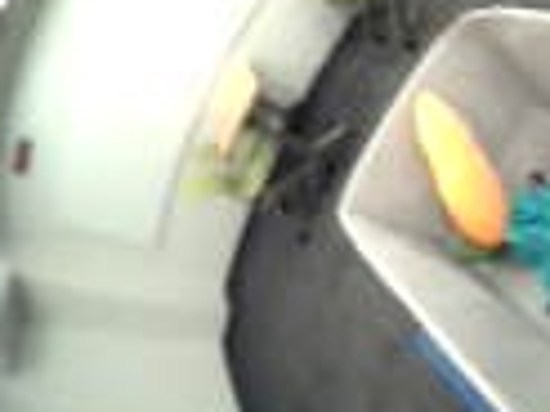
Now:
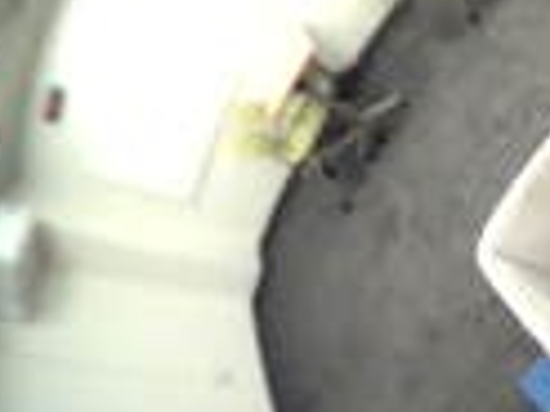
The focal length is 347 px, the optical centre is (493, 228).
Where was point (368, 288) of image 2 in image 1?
[330, 313]
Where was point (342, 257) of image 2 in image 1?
[303, 286]
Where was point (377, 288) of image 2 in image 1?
[338, 311]
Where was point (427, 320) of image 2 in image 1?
[385, 335]
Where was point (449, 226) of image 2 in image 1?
hidden
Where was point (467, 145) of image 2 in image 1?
hidden
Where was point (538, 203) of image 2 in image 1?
[387, 164]
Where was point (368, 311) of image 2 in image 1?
[332, 335]
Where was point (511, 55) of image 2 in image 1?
hidden
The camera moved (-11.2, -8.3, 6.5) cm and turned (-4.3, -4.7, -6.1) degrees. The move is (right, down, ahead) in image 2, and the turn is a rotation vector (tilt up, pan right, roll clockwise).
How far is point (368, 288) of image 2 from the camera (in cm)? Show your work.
In image 1: (330, 313)
Lens distortion: too large to triangulate
Depth by eye ≈ 175.9 cm
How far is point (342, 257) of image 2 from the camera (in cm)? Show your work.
In image 1: (303, 286)
Lens distortion: too large to triangulate
Depth by eye ≈ 196.0 cm
